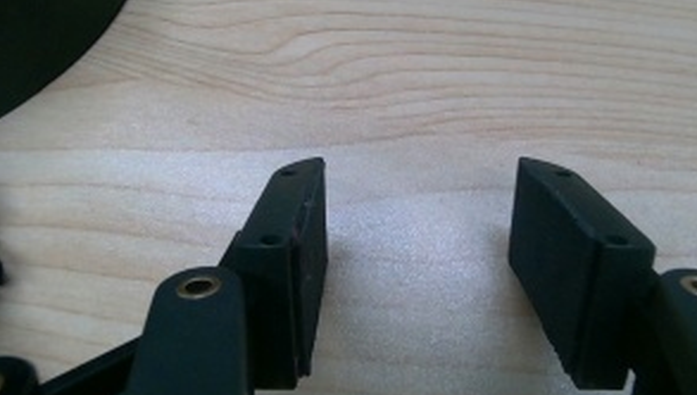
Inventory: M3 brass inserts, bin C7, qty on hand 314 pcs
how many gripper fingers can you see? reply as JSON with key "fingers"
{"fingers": 2}

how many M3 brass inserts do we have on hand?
We have 314 pcs of M3 brass inserts on hand.

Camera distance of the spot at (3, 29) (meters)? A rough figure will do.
0.12 m

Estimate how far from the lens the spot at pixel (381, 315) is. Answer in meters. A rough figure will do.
0.11 m

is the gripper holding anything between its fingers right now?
No, there's nothing between the fingers.

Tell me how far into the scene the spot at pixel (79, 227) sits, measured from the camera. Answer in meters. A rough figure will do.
0.12 m

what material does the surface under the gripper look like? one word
Wood

